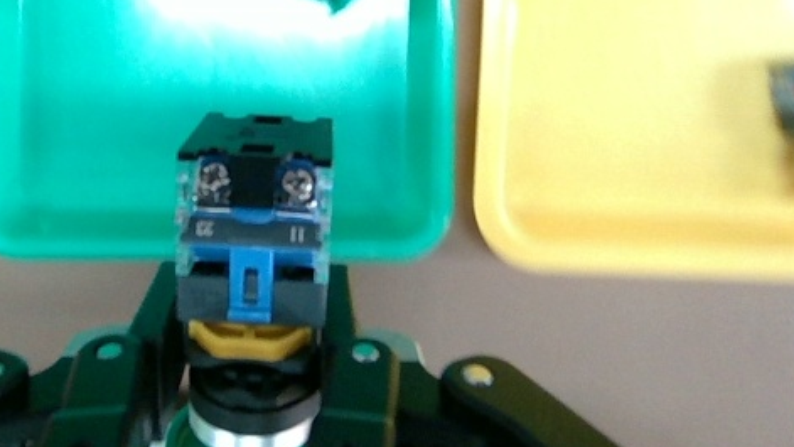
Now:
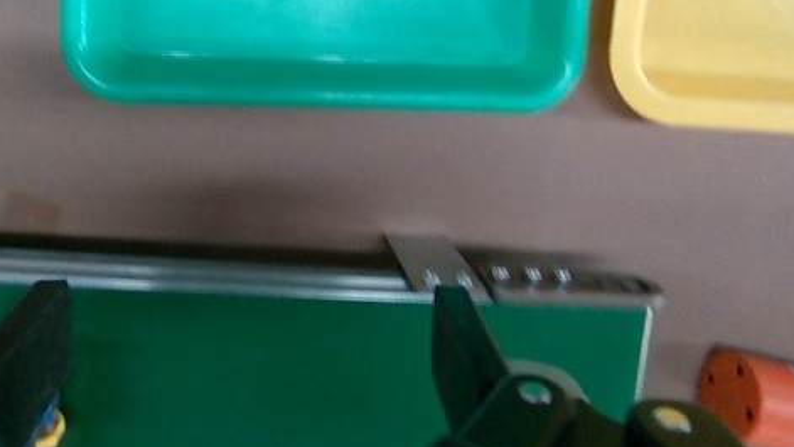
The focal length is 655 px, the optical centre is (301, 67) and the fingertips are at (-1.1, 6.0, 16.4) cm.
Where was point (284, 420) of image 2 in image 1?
out of view
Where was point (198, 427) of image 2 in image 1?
out of view
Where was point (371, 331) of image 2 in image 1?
out of view
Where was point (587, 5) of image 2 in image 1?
[452, 155]
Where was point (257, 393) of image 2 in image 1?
out of view
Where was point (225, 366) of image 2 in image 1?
out of view
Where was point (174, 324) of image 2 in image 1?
out of view
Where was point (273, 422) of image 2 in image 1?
out of view
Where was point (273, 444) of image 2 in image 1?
out of view
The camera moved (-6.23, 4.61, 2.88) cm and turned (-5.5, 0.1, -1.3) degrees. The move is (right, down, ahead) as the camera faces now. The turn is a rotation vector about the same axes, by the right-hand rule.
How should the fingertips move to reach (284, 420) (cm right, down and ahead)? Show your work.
Same point in image 1: out of view, so can't triangulate
Depth by eye ≈ 28.4 cm
Right of the camera ≈ -0.7 cm
Down from the camera ≈ 15.5 cm
From the fingertips = (right, down, depth) − fingertips = (-0.7, 15.5, 28.4) − (-1.1, 6.0, 16.4) = (0.4, 9.5, 12.0) cm
Would the fingertips close on that exact spot? no
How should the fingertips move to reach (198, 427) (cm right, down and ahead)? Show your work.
Same point in image 1: out of view, so can't triangulate
Depth by eye ≈ 28.3 cm
Right of the camera ≈ -4.5 cm
Down from the camera ≈ 15.7 cm
From the fingertips = (right, down, depth) − fingertips = (-4.5, 15.7, 28.3) − (-1.1, 6.0, 16.4) = (-3.4, 9.7, 11.9) cm
Would the fingertips close on that exact spot? no
